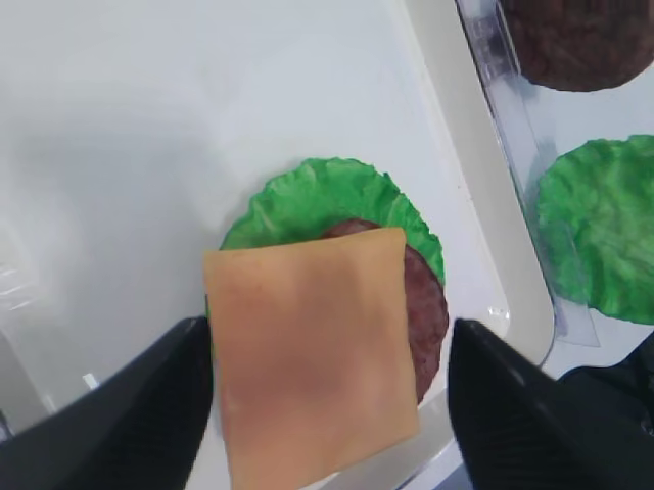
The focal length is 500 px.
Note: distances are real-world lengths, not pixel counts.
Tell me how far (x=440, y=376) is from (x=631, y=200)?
0.471ft

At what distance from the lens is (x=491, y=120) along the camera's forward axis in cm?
26.6

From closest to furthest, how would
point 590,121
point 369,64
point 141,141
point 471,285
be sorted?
point 141,141
point 369,64
point 471,285
point 590,121

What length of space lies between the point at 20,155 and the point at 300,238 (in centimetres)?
10.9

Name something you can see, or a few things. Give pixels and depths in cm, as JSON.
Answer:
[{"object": "cheese", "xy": [312, 352], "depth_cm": 16.4}]

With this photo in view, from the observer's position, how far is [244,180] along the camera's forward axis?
0.737 feet

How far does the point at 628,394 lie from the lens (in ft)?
4.16

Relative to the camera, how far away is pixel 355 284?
0.17 metres

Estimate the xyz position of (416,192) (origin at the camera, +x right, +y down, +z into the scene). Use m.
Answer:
(0.048, -0.017, 0.270)

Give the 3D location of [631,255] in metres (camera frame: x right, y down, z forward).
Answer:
(0.176, 0.019, 0.293)

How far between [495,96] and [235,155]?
16.2 cm

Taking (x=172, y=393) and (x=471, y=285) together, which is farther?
(x=471, y=285)

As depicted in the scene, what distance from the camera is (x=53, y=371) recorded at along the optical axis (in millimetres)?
188

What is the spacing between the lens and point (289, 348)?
0.16 meters

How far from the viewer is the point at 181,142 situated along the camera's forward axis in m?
0.21

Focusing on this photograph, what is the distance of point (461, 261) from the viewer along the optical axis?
28.5 cm
